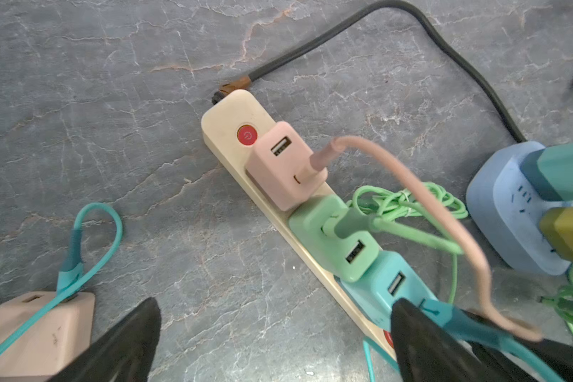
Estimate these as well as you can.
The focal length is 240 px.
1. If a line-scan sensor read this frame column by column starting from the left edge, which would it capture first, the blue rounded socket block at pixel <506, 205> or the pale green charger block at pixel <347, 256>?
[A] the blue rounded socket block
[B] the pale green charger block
[B] the pale green charger block
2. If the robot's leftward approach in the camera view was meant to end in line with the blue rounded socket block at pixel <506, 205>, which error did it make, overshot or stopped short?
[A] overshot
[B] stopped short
[A] overshot
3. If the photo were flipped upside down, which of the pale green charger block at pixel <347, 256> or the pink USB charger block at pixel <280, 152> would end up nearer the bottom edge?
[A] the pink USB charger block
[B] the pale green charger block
[A] the pink USB charger block
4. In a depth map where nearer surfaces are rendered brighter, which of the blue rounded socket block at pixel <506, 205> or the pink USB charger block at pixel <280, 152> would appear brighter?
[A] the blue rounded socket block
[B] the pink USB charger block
[B] the pink USB charger block
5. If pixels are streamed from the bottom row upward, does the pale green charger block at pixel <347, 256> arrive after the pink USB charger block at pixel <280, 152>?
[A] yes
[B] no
[B] no
